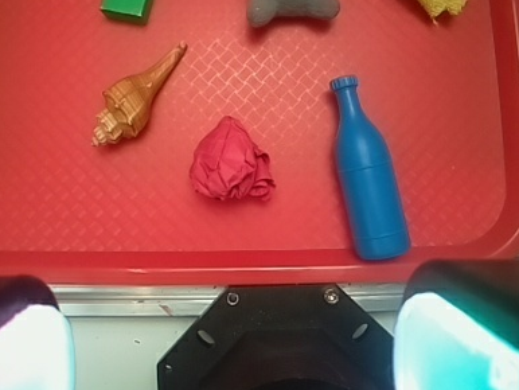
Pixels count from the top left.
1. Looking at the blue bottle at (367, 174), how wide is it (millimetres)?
I'd put it at 32 mm.
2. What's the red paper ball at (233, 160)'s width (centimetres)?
Roughly 4.9 cm.
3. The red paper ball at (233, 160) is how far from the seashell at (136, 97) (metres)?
Estimated: 0.075 m.
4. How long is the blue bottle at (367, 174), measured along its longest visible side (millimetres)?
Approximately 113 mm.
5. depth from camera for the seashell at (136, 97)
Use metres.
0.287 m or so.
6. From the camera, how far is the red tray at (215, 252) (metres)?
The depth is 0.291 m.
